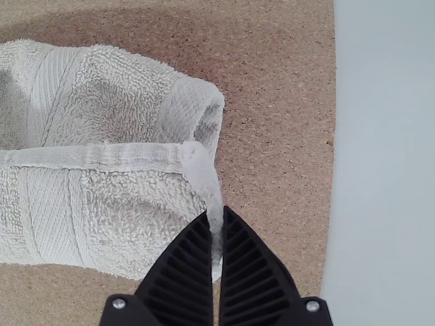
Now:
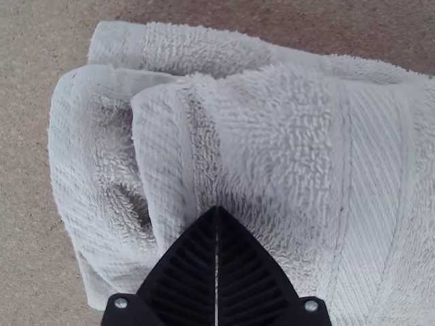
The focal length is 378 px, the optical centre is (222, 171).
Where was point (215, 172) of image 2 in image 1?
out of view
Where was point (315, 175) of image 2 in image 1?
out of view
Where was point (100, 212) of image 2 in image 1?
out of view
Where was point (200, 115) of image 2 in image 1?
out of view
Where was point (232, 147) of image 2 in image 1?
out of view
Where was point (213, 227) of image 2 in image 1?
moved
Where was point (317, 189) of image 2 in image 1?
out of view
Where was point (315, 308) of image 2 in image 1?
on the gripper
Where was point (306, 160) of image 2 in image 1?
out of view
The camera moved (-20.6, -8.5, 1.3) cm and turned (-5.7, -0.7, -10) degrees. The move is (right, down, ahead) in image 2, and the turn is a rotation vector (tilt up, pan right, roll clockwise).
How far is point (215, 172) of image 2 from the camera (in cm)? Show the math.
Same point in image 1: out of view, so can't triangulate
Estimated depth ≈ 13.7 cm
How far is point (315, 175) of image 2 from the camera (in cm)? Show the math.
Same point in image 1: out of view, so can't triangulate
Estimated depth ≈ 13.6 cm
